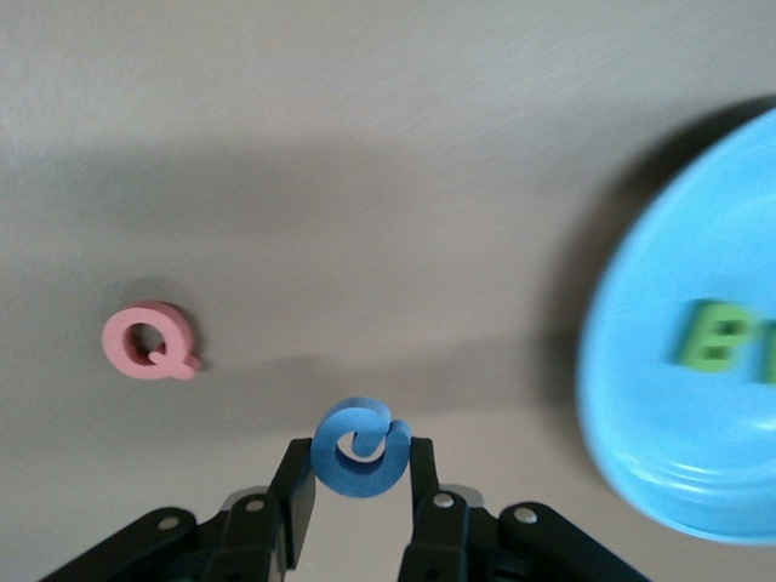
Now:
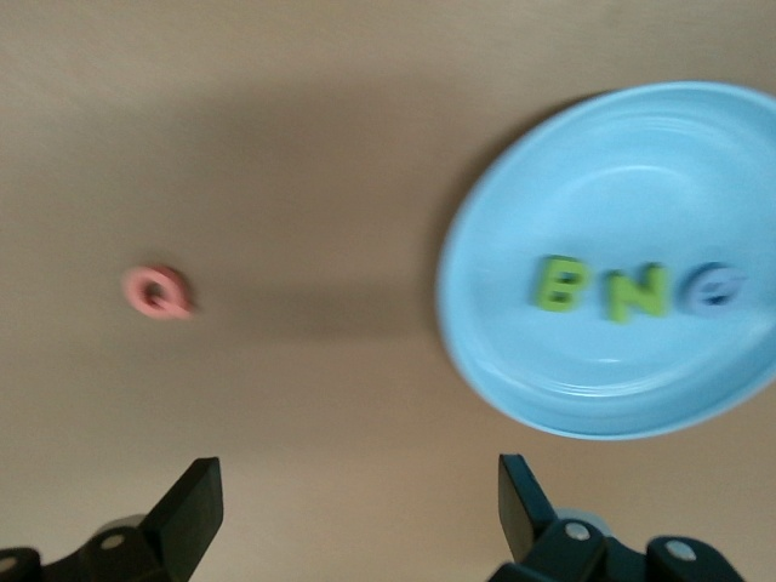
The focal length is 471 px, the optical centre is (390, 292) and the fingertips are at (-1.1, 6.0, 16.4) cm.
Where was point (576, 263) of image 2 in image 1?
[738, 309]
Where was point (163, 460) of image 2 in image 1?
out of view
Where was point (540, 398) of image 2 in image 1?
[677, 489]
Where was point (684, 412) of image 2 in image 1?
out of view
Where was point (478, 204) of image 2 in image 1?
[647, 232]
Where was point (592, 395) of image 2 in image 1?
[739, 482]
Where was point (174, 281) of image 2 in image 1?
[178, 326]
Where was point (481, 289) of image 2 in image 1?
[617, 342]
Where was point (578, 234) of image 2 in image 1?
[741, 272]
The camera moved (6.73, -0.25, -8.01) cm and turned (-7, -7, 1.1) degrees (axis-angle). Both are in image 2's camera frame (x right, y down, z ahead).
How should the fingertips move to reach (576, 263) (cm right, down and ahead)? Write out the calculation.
In image 1: (738, 309)
Lens distortion: small
With the camera's turn undone = (738, 309) rotated by (7, 7, -1.1) degrees = (838, 242)
Shift in x = 838 - 576 = 262 px
Pixels from centre = 838 - 390 = 448 px
Depth = (focal length × move right - pixels from centre × move ahead) / shift = (471 × 6.73 - 448 × (-8.01)) / 262 = (3169.83 - (-3588.48)) / 262 = 6758.31 / 262 = 25.8 cm
Right of the camera = (x - centre x) × depth / focal length = (576 - 390) × 25.8 / 471 = 10.2 cm
Down from the camera = (y - centre y) × depth / focal length = (263 - 292) × 25.8 / 471 = -1.6 cm
From the fingertips = (right, down, depth) - fingertips = (10.2, -1.6, 25.8) - (-1.1, 6.0, 16.4) = (11.3, -7.6, 9.4) cm
Between the fingers? no
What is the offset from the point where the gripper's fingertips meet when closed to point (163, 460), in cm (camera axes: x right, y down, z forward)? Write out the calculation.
In image 1: out of view, so can't triangulate
Depth by eye ≈ 34.9 cm
Right of the camera ≈ -17.1 cm
Down from the camera ≈ 12.5 cm
From the fingertips = (right, down, depth) - fingertips = (-17.1, 12.5, 34.9) - (-1.1, 6.0, 16.4) = (-16.0, 6.5, 18.5) cm
Between the fingers? no
